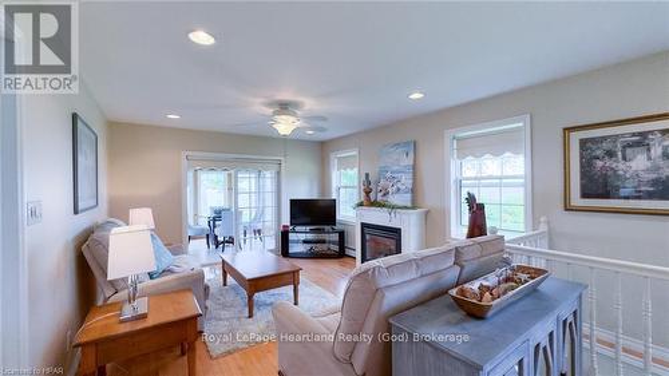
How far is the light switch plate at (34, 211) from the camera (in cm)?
150.6
